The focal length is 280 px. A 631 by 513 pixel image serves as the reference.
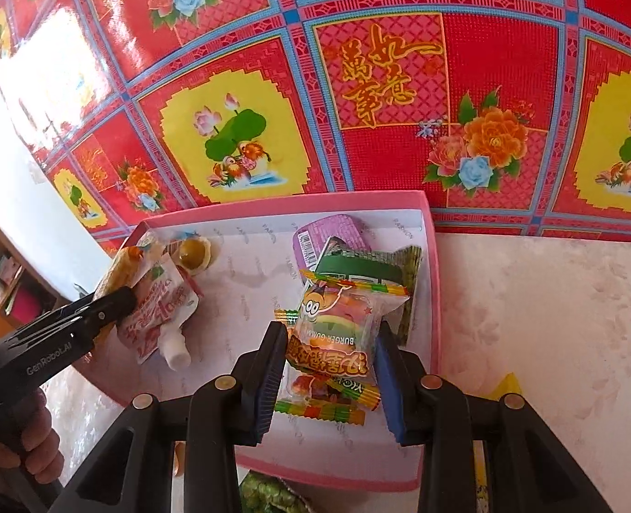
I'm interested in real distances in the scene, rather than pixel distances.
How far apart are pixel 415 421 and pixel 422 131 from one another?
0.476 ft

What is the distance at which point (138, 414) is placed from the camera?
60 mm

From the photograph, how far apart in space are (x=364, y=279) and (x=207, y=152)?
0.15 m

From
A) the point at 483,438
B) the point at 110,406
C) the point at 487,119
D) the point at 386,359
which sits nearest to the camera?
the point at 483,438

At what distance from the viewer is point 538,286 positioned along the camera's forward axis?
0.451ft

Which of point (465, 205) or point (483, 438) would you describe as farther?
point (465, 205)

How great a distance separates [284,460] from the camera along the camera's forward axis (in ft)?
0.39

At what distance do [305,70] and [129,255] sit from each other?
18.0 cm

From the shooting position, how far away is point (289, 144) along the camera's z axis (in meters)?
0.17

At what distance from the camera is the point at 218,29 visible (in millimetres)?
115

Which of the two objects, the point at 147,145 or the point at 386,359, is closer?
the point at 386,359

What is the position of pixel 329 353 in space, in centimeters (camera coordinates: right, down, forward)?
(0.5, 3.9, 10.7)

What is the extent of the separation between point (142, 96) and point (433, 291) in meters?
0.24

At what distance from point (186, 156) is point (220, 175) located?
3.3cm

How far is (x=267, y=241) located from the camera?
0.744 ft

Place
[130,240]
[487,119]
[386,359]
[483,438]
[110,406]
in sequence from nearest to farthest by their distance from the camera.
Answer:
[483,438], [386,359], [487,119], [110,406], [130,240]

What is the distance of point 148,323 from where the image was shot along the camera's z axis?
0.17m

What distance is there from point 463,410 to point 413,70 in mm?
150

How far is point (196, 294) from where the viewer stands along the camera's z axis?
180 millimetres

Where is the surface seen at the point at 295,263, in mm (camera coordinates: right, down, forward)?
(-15, 5, 203)

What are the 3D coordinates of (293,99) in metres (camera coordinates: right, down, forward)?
(-0.014, -0.092, 0.147)

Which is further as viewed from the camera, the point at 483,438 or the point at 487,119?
the point at 487,119

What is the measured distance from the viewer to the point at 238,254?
0.743ft
